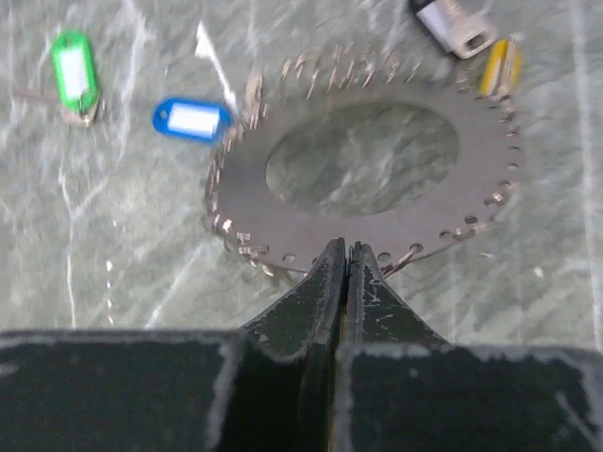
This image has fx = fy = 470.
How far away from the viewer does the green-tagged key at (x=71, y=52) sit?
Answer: Close to 26.9 centimetres.
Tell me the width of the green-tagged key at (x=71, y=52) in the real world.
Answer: Around 2.3 centimetres across.
